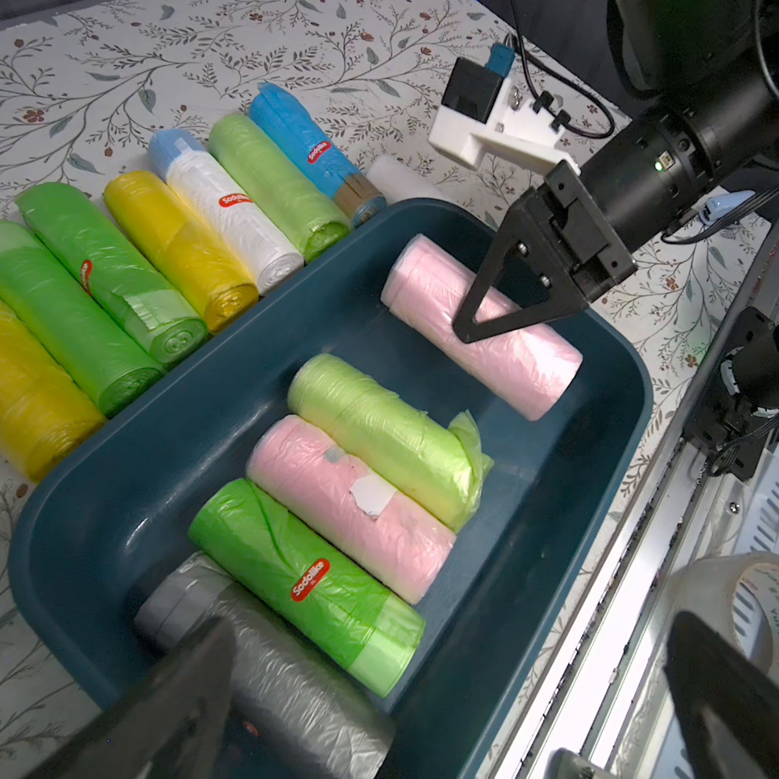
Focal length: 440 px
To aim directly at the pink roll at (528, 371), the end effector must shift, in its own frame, down.
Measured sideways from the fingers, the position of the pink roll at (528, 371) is 5.0 centimetres right.
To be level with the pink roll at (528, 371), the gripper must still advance 18.0 centimetres.
